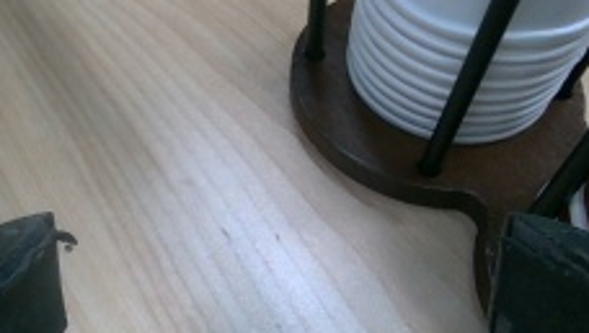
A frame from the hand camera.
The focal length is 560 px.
Q1. depth from camera for the spot at pixel [357, 140]
Give it in millimetres.
A1. 201

Q2. How far is the spot at pixel [357, 140] to the spot at pixel [510, 264]? Give it in millimetres.
A2. 113

Q3. Checking: how far is the spot at pixel [489, 19] from my camera right now? Give it in millimetres.
A3. 147

Q4. Which of the spot at pixel [138, 305] and the spot at pixel [489, 132] is at the front, depth-wise?
A4. spot at pixel [138, 305]

